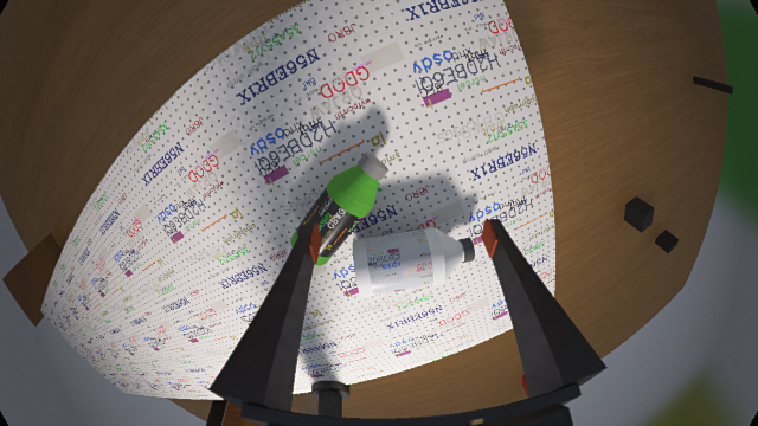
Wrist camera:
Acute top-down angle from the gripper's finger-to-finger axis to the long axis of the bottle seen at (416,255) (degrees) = 6
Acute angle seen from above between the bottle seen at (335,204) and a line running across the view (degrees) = 52
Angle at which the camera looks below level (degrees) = 63
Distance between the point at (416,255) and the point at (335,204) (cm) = 10.1
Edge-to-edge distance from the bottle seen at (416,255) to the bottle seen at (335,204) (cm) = 0.9
